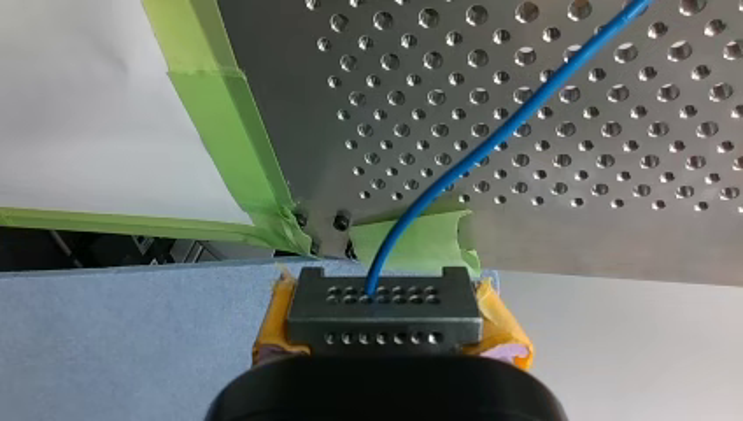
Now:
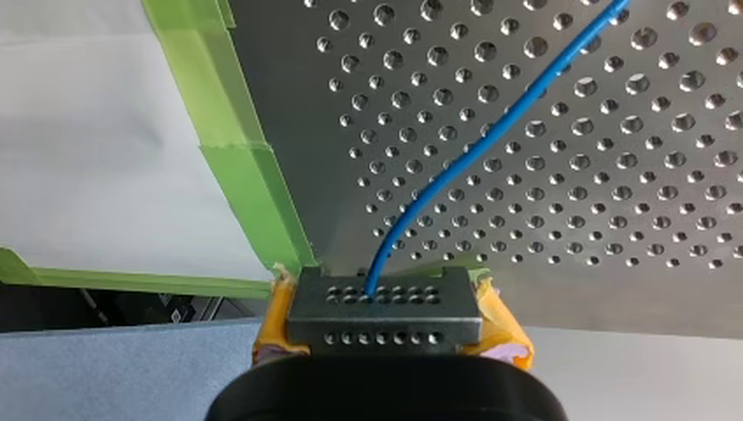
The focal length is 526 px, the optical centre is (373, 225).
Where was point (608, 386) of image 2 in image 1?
[583, 335]
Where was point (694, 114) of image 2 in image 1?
[692, 43]
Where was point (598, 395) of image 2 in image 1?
[573, 343]
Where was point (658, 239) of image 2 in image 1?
[645, 180]
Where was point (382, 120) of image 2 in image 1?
[363, 45]
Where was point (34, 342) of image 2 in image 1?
[1, 283]
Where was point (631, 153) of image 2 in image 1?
[624, 86]
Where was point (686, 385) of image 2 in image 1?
[659, 334]
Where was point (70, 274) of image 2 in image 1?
[37, 214]
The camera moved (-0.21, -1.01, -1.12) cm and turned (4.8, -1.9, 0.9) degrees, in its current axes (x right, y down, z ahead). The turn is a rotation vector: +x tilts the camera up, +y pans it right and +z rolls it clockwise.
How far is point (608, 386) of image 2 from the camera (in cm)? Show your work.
In image 1: (583, 335)
Lens distortion: small
With the camera's turn undone = (583, 335) rotated by (-4.8, 1.9, -0.9) degrees = (610, 380)
Disparity in y = 380 - 386 = -6 px, too small to triangulate
Estimated depth ~ 61.5 cm
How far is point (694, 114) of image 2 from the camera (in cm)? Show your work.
In image 1: (692, 43)
Lens distortion: small
With the camera's turn undone = (692, 43) rotated by (-4.8, 1.9, -0.9) degrees = (705, 83)
Disparity in y = 83 - 114 = -31 px
Pixels from centre = 83 - 225 = -142 px
Depth = (focal length * move down - pixels from centre * move ahead) / disparity = (526 * (-1.01) - (-142) * (-1.12)) / (-31) = (-531.26 - 159.04) / (-31) = -690.3 / (-31) = 22.3 cm
